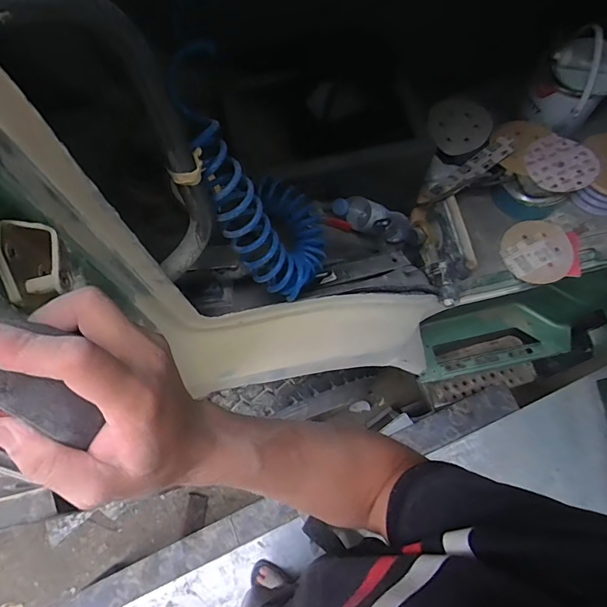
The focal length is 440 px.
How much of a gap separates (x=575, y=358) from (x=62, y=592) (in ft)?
7.204

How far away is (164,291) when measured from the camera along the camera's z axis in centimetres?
46.9

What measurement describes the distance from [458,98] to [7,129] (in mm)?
922

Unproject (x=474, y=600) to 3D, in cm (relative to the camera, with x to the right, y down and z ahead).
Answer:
(9.2, 16.0, 23.4)

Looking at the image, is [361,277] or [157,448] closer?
[157,448]

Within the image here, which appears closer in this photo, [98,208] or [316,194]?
[98,208]

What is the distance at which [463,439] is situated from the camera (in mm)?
1428

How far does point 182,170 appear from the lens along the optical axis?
1.257 feet

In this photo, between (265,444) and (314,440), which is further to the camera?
(314,440)

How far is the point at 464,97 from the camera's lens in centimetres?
93.3

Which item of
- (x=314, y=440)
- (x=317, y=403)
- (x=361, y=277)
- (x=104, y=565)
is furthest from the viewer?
(x=104, y=565)

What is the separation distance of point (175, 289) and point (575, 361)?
1.349m

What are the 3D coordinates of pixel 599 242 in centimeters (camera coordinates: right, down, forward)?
(64.9, -13.4, 95.7)

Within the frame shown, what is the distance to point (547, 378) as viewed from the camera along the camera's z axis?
5.095 ft

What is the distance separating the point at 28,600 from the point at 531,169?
2.406 m

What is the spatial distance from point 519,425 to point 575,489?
0.770 feet

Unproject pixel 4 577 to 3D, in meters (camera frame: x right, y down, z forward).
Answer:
(-1.258, 1.151, 1.833)

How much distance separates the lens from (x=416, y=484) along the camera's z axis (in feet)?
1.129

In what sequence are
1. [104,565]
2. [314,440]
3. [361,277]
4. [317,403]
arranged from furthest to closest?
[104,565], [317,403], [361,277], [314,440]

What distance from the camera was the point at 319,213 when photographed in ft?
2.611

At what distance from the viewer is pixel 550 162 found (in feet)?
2.917

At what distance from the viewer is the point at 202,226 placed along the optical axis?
461 mm

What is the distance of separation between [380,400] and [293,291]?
1.716 meters
